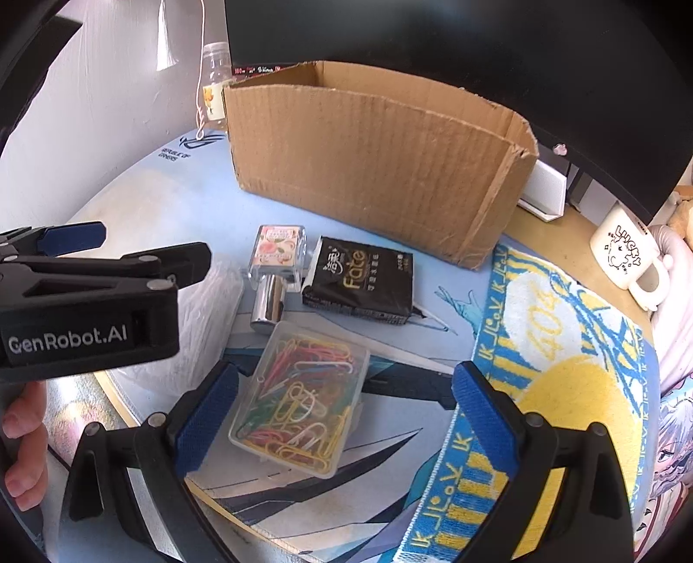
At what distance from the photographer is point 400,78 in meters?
0.209

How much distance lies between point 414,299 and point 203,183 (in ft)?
0.784

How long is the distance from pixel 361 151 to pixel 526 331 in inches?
6.64

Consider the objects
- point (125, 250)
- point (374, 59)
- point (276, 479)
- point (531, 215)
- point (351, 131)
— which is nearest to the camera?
point (276, 479)

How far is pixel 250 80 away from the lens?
0.561 feet

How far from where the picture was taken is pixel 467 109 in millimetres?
205

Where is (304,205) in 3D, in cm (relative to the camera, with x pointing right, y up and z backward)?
(-3.3, 6.7, -20.9)

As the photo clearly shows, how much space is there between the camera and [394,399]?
0.135m

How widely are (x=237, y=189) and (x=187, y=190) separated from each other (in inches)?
2.44

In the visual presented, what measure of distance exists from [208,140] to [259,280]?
0.302m

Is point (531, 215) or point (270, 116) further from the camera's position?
point (531, 215)

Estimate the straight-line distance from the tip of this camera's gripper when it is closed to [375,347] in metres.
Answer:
0.029

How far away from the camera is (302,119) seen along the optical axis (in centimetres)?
14.4

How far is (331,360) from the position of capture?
12.6 centimetres

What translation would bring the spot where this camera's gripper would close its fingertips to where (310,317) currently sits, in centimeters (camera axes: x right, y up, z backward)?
(-2.2, 1.9, -3.2)

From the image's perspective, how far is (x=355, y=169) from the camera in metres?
0.160

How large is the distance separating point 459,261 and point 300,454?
0.161 metres

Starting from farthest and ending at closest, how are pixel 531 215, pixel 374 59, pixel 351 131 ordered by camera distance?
1. pixel 531 215
2. pixel 374 59
3. pixel 351 131

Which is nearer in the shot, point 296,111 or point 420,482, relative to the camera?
point 420,482

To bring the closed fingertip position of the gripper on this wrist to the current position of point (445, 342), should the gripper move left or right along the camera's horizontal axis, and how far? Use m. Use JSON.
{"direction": "right", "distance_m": 0.062}

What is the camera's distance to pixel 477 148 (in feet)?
0.368

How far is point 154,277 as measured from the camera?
0.072 metres

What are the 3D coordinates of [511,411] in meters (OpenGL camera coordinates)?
(0.055, -0.040, -0.068)

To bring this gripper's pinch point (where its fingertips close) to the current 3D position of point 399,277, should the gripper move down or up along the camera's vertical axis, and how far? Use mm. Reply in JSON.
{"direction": "up", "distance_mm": 43}

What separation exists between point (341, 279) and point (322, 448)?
0.306 feet

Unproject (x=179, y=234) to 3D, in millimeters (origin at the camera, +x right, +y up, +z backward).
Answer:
(-142, 46, -195)

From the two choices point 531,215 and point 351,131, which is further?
point 531,215
